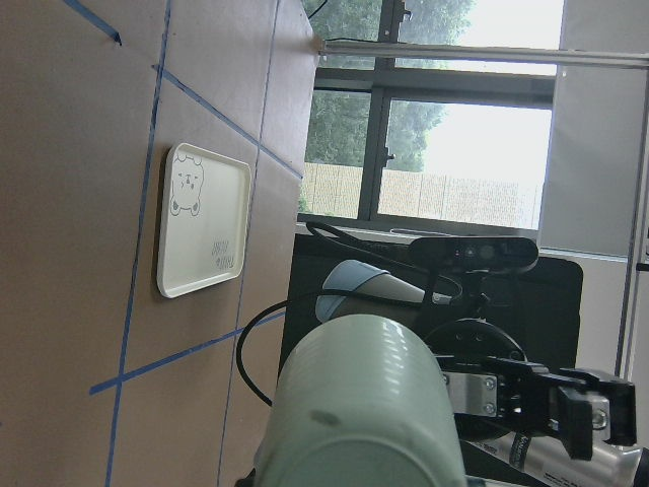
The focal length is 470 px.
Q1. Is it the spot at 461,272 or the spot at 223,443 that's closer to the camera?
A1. The spot at 461,272.

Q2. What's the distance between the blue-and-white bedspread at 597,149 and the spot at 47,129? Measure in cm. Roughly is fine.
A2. I can't tell, because I don't see any blue-and-white bedspread.

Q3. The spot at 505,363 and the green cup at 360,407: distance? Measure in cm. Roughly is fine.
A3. Approx. 17 centimeters.

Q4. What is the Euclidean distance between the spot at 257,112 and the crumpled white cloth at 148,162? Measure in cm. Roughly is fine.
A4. I can't answer that: there isn't a crumpled white cloth in the photo.

